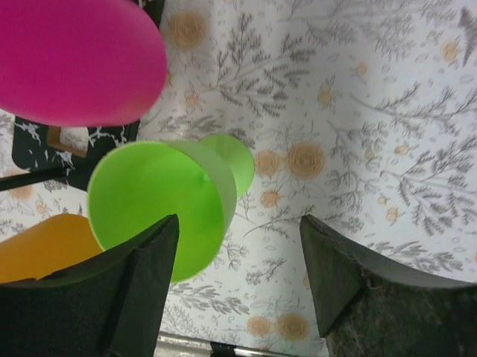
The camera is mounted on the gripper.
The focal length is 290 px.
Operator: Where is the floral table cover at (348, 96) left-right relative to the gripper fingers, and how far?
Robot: Right by 11 cm.
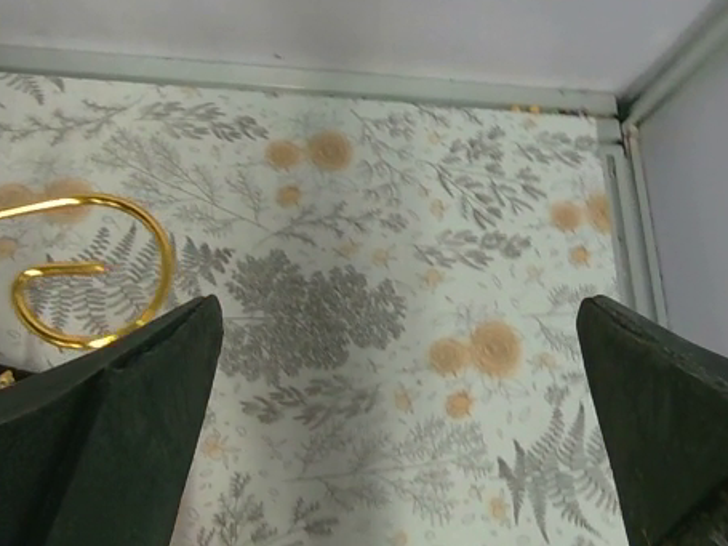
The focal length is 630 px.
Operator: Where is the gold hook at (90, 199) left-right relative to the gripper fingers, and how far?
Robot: Left by 25 cm.
